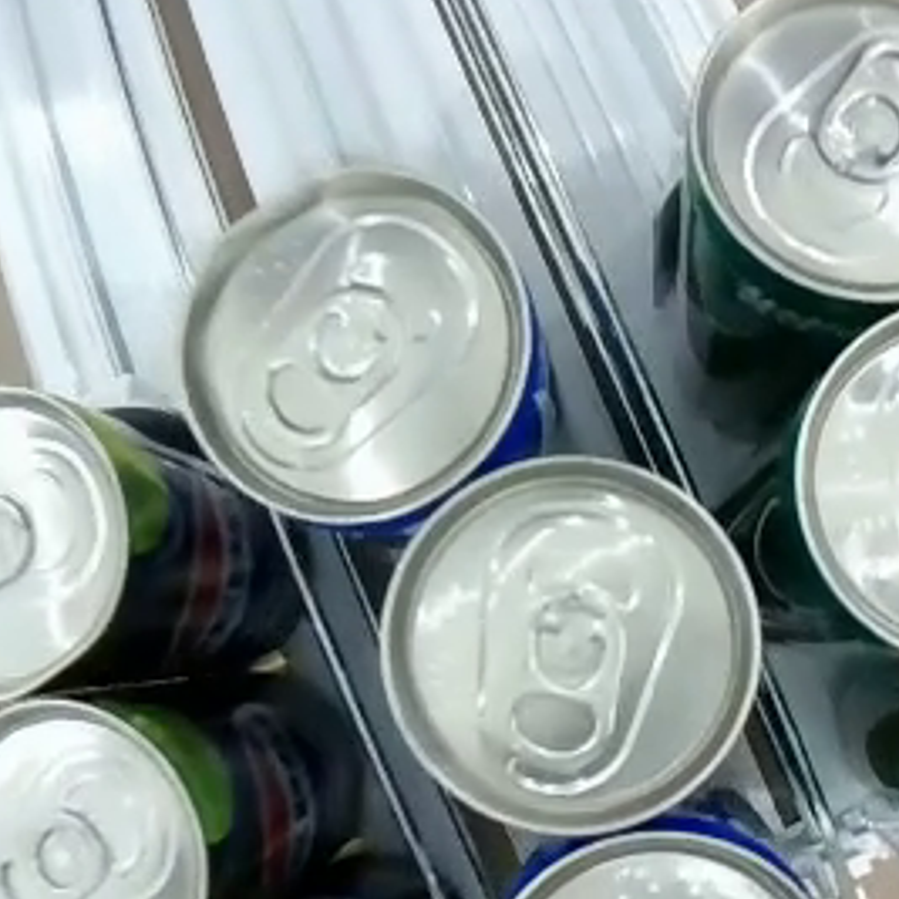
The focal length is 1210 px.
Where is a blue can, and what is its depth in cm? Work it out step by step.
Position in the image: (368, 368)
Opposite edges: (211, 451), (511, 259)
Size in the image = sqrt((511 - 211)**2 + (451 - 259)**2) = 356 px
Real size ~ 5.1 cm
Distance from the camera = focal length * real size / size in the image = 1210 * 5.1 / 356 = 17.3 cm
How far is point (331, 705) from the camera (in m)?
0.291
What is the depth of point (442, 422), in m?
0.166
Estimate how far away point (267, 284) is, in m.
0.167
